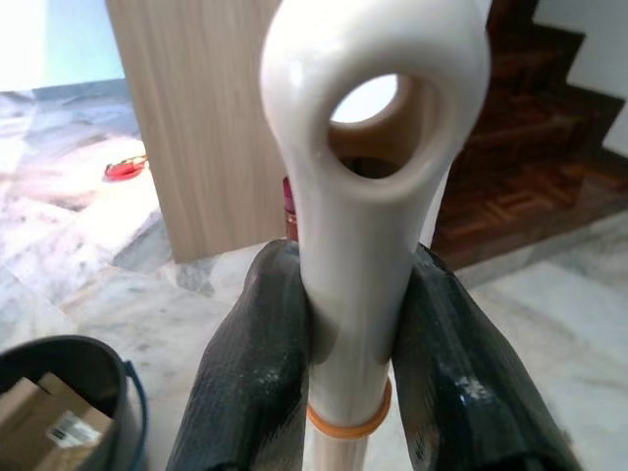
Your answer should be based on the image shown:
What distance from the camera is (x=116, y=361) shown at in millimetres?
662

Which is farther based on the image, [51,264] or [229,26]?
[51,264]

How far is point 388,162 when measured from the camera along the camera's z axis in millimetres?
62

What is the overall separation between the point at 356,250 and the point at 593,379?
112.5 centimetres

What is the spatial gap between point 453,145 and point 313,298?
3.6 centimetres

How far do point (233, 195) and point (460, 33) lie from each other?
116.6 centimetres

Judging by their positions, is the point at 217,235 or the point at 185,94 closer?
the point at 185,94

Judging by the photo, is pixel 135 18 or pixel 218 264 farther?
pixel 218 264

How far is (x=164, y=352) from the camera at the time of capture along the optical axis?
984mm

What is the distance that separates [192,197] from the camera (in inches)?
44.91

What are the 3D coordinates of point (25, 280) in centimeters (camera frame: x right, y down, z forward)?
(-87.4, 13.6, 119.5)

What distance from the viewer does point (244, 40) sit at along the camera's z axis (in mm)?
965

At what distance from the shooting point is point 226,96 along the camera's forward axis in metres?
1.021

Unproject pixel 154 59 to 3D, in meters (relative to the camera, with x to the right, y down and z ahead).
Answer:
(-0.373, -0.399, 0.913)

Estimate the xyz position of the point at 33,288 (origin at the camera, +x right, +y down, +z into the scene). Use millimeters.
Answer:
(-826, 158, 1164)

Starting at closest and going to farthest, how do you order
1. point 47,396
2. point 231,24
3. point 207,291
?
point 47,396
point 231,24
point 207,291

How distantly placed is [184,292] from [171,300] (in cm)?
4.4

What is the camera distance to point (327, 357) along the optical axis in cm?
8.3

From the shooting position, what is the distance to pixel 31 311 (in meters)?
1.093

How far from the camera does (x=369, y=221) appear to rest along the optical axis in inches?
2.39

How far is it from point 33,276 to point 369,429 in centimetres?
140.4

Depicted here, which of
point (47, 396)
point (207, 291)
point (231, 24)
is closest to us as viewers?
point (47, 396)

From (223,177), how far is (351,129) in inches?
44.21
